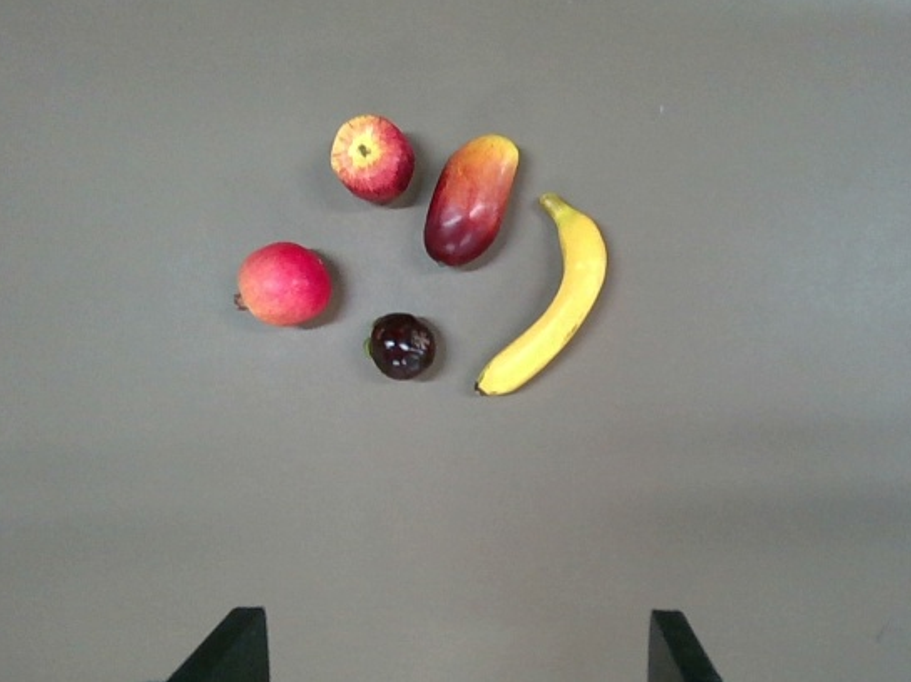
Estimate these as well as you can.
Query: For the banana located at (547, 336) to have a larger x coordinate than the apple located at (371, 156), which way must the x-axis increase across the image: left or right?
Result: right
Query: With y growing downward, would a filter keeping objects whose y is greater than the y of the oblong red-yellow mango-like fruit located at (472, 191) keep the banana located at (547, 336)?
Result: yes
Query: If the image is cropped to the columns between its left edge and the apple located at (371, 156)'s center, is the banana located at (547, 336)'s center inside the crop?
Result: no
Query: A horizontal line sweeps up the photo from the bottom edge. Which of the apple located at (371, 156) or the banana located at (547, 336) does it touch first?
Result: the banana
